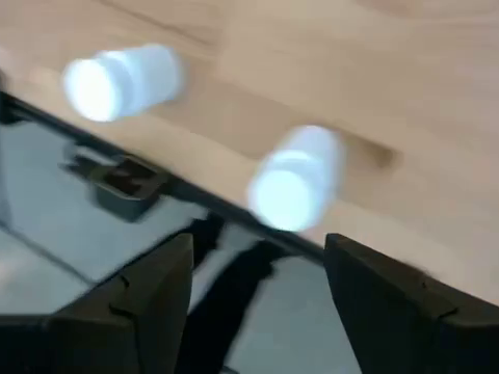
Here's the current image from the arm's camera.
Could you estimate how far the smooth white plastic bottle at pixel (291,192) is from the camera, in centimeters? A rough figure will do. 18 centimeters
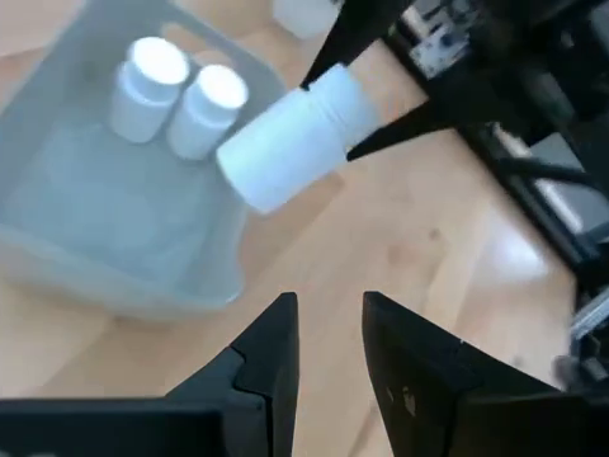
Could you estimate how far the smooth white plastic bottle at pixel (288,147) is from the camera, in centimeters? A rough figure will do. 18 centimeters
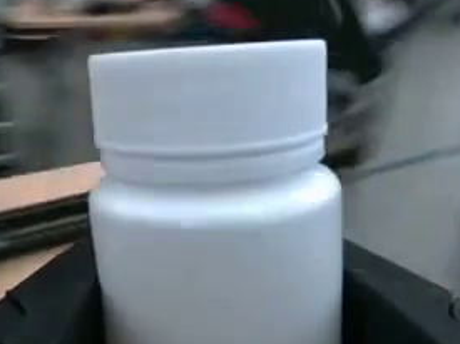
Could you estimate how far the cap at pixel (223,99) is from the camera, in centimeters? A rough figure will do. 7 centimeters
